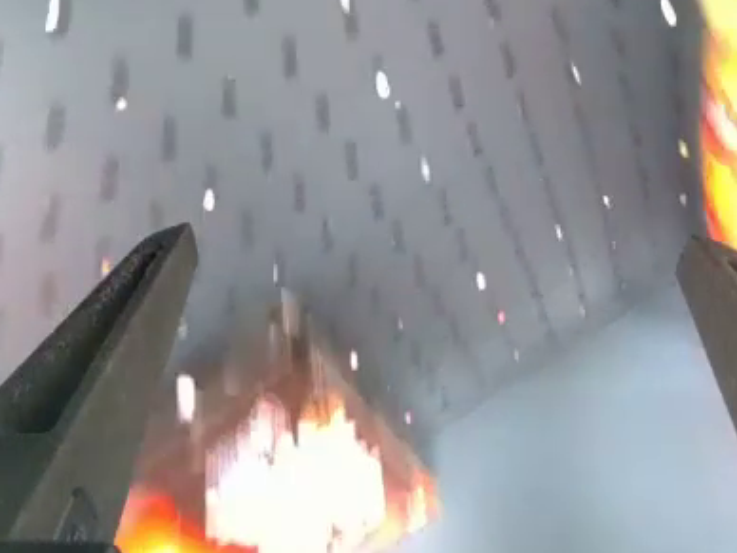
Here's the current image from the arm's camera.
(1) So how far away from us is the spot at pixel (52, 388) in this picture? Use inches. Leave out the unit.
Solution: 3.4
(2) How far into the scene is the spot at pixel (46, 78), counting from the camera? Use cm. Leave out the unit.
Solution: 20.2
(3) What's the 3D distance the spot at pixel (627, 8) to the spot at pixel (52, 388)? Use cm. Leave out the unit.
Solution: 27.3
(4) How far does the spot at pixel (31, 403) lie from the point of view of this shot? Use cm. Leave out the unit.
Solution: 8.4
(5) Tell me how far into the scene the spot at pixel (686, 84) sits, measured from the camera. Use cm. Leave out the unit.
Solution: 30.8
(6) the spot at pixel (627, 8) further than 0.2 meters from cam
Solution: yes
